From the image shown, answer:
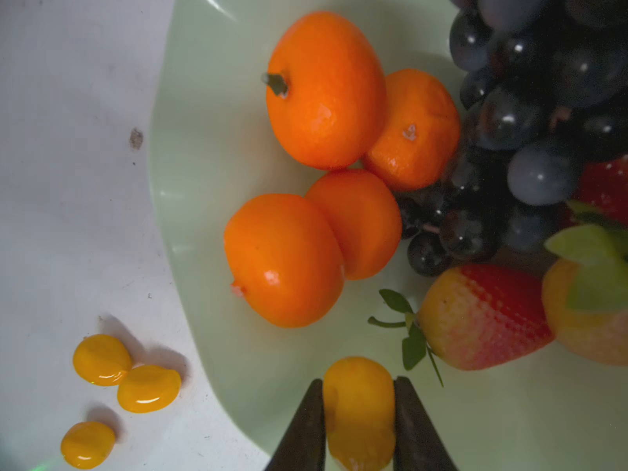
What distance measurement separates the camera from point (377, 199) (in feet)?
0.312

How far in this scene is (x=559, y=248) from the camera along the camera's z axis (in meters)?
0.067

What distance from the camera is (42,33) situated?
0.179 m

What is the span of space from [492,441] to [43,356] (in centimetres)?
30.3

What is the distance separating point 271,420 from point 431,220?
9.5cm

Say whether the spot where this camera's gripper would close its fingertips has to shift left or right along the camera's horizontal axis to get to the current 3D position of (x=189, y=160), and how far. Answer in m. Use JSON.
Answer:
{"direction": "left", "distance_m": 0.054}

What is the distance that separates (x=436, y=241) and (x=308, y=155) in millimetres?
63

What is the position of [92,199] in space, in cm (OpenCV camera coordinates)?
(-14.3, -2.2, 18.3)

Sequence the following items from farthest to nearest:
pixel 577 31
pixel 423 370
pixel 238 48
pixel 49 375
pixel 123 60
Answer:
pixel 49 375 > pixel 123 60 > pixel 423 370 > pixel 238 48 > pixel 577 31

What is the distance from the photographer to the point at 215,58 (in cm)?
8.9

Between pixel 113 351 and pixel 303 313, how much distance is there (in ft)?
0.559

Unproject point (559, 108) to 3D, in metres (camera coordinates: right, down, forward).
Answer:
(0.067, -0.032, 0.068)

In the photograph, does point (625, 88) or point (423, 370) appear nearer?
point (625, 88)

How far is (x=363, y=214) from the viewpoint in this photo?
93 mm

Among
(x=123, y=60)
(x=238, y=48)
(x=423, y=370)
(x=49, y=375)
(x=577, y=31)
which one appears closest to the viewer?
(x=577, y=31)

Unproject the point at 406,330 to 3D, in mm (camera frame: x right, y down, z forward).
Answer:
(44, 42, 121)

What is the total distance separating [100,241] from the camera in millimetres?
185

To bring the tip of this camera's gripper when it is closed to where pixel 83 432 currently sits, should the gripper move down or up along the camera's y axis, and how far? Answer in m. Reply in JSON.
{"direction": "down", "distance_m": 0.078}

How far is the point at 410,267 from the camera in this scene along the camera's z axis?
123mm

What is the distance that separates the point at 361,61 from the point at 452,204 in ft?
0.184

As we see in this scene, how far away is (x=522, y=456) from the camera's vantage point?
8.9 cm

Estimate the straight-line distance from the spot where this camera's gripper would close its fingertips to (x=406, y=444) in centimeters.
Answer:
3.2

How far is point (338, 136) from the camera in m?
0.083

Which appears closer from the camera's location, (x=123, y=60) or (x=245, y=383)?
(x=245, y=383)

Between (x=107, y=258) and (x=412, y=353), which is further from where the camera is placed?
(x=107, y=258)

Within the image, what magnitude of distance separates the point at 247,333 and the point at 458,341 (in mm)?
82

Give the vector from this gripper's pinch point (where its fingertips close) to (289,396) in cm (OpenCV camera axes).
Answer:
(-2.1, 0.6, 0.9)
